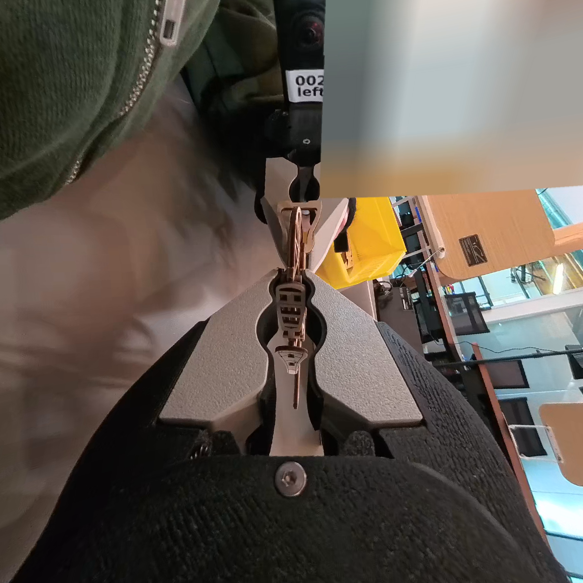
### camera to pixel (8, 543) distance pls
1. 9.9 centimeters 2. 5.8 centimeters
1

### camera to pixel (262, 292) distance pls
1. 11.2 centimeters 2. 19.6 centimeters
1

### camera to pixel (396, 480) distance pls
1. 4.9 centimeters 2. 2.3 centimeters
1

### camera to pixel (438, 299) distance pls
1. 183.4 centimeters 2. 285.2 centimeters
1

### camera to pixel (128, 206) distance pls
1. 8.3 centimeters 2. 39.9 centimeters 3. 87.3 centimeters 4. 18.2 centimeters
4

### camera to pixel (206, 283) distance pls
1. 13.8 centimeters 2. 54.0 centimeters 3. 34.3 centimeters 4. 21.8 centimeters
4

